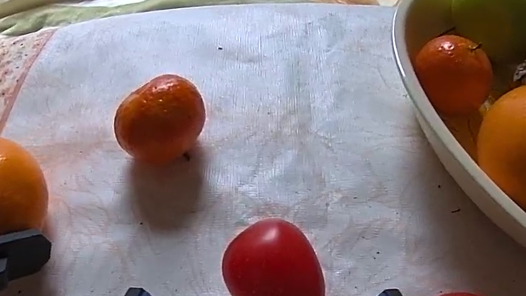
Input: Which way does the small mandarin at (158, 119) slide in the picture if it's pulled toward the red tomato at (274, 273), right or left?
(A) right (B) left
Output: (A) right
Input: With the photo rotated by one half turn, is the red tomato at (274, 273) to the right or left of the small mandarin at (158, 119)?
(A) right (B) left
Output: (B) left
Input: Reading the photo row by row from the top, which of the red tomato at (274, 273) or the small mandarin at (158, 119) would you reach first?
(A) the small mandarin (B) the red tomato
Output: (A) the small mandarin
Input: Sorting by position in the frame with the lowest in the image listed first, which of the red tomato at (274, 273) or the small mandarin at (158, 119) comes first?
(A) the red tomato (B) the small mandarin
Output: (A) the red tomato
